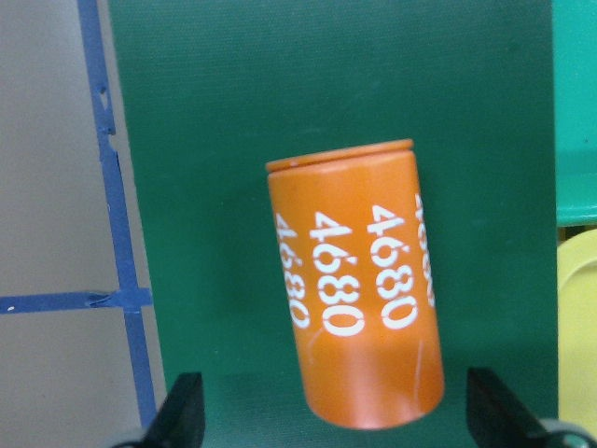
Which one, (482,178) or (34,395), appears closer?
(482,178)

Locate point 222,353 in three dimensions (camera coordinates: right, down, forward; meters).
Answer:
(-0.030, 0.049, 0.164)

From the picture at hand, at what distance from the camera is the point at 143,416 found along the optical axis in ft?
0.812

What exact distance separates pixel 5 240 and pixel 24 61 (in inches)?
3.75

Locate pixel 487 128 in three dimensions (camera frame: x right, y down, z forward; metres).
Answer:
(0.065, -0.033, 0.150)

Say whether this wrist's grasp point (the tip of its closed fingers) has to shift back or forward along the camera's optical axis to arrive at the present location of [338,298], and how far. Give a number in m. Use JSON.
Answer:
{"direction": "back", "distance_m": 0.037}

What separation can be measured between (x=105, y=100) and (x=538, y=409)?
0.787 ft

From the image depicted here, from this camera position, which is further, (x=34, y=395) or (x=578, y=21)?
(x=34, y=395)

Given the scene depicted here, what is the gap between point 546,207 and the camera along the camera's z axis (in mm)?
154

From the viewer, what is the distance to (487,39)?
146 millimetres

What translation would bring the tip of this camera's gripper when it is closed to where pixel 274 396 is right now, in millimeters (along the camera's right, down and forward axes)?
(-22, 8, 6)

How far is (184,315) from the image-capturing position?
0.533 feet

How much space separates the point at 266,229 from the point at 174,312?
47 mm

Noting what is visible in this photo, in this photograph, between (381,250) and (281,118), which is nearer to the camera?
(381,250)

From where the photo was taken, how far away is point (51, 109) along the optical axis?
0.224 metres

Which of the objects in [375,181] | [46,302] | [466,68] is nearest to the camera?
[375,181]

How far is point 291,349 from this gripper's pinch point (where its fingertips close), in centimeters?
1.9

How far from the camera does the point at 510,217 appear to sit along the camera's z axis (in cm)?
15.5

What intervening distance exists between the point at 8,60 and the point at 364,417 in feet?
0.782

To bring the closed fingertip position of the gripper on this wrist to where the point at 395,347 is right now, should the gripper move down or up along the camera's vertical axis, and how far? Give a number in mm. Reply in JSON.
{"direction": "up", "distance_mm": 22}

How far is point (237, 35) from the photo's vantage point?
148 mm

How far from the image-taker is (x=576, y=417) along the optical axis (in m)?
0.239

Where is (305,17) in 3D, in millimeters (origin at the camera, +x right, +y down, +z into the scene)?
(2, -70, 147)

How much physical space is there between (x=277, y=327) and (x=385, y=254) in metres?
0.060

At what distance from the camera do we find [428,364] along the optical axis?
0.131 meters

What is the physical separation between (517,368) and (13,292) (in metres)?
0.253

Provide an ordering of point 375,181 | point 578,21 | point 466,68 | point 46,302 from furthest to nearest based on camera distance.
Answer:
point 46,302, point 578,21, point 466,68, point 375,181
